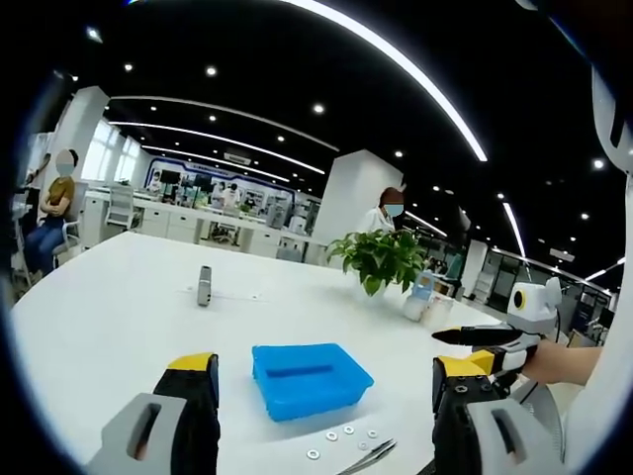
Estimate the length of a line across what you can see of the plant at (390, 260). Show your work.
Physical size ≈ 32.4 cm
Endpoints: (342, 265), (422, 258)
Apparent size = √((422 - 342)² + (265 - 258)²) = 80 px
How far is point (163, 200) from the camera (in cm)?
354.7
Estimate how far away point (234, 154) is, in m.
4.48
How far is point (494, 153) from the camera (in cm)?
174.4
